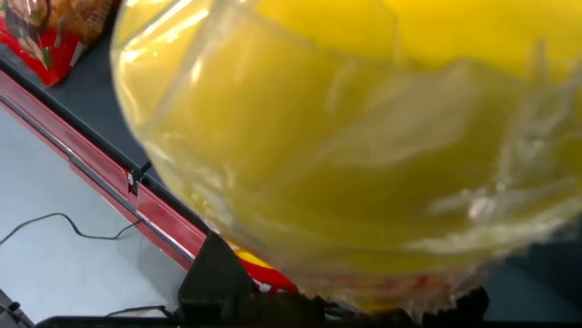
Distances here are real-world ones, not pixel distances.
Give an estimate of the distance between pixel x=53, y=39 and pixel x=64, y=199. It's about 113.5 cm.
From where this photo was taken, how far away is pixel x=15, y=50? 36.4 cm.
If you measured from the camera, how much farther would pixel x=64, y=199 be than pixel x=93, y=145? My estimate is 90.4 cm.
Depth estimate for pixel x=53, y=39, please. It's roughly 33.9 cm from the lens.
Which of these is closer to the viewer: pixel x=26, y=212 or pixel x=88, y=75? Pixel x=88, y=75.
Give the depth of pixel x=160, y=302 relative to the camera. 107.0 cm or so.
